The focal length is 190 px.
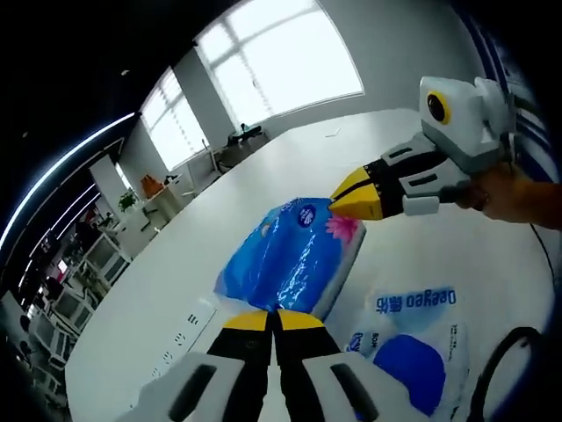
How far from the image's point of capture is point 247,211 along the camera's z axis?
0.495m

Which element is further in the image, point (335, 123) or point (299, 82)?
point (299, 82)

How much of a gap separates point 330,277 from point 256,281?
5.6cm

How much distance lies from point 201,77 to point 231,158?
5.262 feet

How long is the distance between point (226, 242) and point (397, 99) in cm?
227.2

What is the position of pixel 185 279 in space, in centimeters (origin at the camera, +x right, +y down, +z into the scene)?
(-20.3, 12.8, 35.6)

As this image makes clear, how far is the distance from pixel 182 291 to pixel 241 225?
210 mm

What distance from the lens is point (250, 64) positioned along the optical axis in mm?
1858

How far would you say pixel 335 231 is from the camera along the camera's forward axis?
0.155 metres

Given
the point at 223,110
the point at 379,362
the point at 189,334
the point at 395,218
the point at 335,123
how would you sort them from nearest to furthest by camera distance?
the point at 379,362 < the point at 189,334 < the point at 395,218 < the point at 335,123 < the point at 223,110

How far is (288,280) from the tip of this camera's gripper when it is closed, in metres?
0.014

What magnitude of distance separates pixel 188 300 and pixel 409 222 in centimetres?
41.6

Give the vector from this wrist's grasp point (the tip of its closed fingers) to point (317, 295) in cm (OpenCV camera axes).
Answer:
(3.1, 0.4, 0.1)

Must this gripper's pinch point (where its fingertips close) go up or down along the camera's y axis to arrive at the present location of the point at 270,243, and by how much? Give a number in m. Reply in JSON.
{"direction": "up", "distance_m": 0.033}

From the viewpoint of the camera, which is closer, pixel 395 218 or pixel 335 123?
pixel 395 218

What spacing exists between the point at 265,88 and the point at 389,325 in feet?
8.929

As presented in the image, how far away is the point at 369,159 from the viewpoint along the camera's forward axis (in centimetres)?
47.8

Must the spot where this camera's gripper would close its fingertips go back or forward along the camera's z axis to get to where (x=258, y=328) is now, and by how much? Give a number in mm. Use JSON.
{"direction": "back", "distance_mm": 41}

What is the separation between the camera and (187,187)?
2.394 m

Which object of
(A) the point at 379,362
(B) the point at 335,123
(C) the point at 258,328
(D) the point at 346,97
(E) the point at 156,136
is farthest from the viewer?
(E) the point at 156,136

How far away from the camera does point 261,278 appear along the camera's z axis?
13.0cm

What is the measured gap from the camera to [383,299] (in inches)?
6.36

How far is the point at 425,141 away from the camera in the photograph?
0.411 feet

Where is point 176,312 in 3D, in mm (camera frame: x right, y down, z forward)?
(-192, 174, 281)

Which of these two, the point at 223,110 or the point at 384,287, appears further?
the point at 223,110

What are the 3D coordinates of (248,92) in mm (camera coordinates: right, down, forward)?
(-425, -1831, 2179)

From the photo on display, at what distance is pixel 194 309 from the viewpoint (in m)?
0.277
